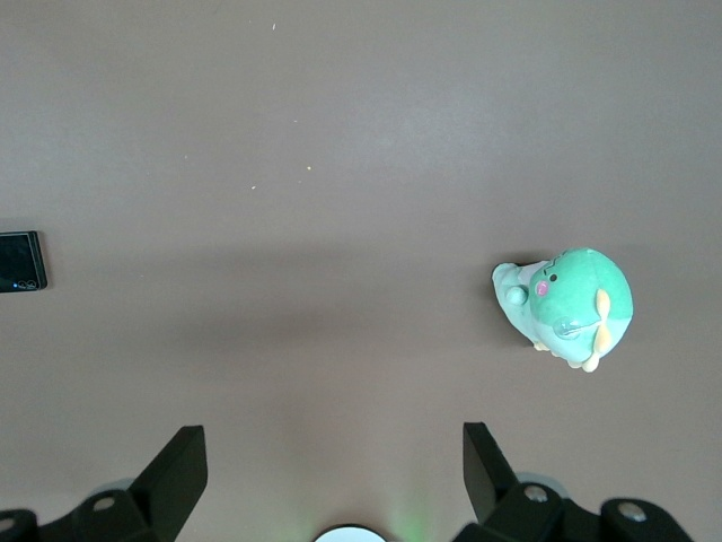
What is the distance between the phone located at column 21, row 260 and the surface at column 46, row 325, measured point to point?
1: 4.1 inches
2: 2.4 inches
3: 0.9 inches
4: 1.5 inches
1
Depth estimate for the phone located at column 21, row 260, please.
1: 231.4 inches
2: 50.6 inches
3: 23.7 inches
4: 108.2 inches
3
How far do you reckon the surface at column 324, row 447 is from the surface at column 218, row 201?
1: 33.9 inches
2: 15.9 inches
2
Need depth of the surface at column 253, row 364 from the camera.
1: 13.0 inches
2: 25.5 inches
2
